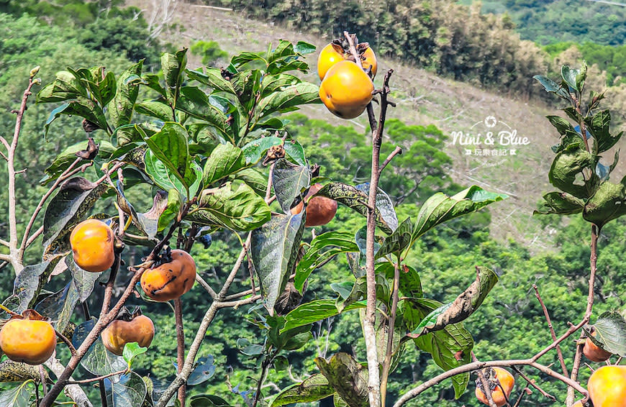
Find the true width of the green leaf at x=275, y=254. Reply in plain English.
Around 5.6 centimetres, I'd say.

Actual length of the green leaf at x=275, y=254, please. Reply in plain English.
My estimate is 11.9 centimetres.

Could you estimate how far the tree branch at x=12, y=180 is from the camera? Reply in plain English.
About 150.2 centimetres.

how far away is the persimmon with dark spots at x=170, y=277 from the tree branch at x=12, y=180
Reply in plain English.
I'd say 44.2 centimetres.

What's the span of the persimmon with dark spots at x=170, y=277 along its longest direction? Reply in plain English.
close to 7.4 centimetres

